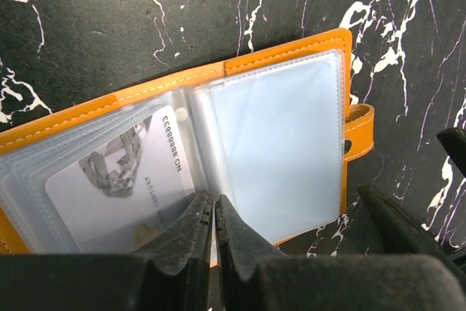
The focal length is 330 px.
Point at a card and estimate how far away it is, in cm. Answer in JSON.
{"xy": [122, 193], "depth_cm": 12.0}
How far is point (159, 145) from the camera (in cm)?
12.3
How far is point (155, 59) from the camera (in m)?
0.120
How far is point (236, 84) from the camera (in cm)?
12.3
